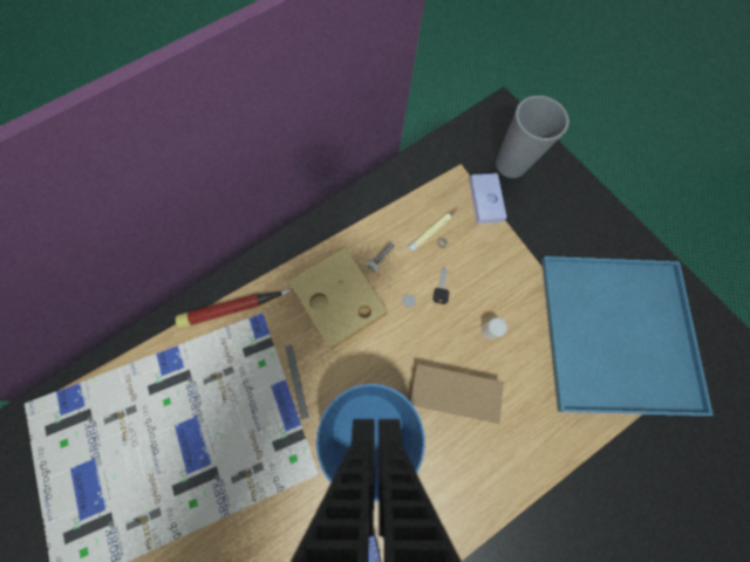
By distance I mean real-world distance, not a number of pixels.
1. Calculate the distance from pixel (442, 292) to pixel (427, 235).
8.2 centimetres
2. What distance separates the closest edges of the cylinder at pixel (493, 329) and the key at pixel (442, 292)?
5.5 centimetres
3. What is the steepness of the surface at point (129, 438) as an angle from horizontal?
0 degrees
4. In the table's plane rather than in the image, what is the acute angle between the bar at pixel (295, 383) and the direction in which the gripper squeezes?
74 degrees
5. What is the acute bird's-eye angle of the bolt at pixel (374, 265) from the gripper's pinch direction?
50 degrees
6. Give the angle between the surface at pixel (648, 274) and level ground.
0 degrees
